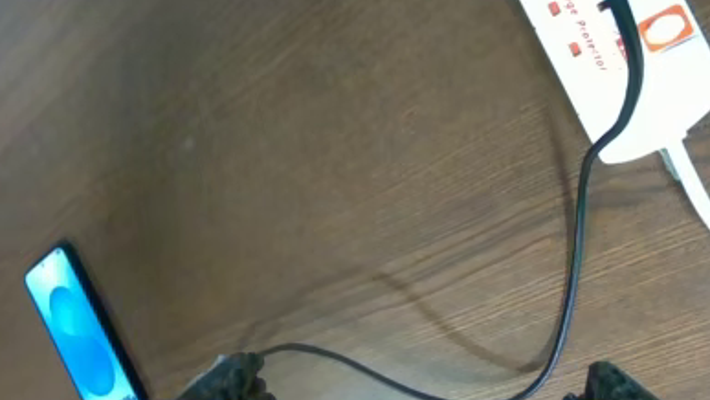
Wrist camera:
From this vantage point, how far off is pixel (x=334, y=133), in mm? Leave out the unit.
386
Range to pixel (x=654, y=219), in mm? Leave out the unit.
294
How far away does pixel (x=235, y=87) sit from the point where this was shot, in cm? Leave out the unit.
42.1
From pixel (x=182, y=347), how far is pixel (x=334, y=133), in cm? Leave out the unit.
23.0
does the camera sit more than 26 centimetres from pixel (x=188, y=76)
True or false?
true
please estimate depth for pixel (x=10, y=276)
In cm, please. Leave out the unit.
60.4
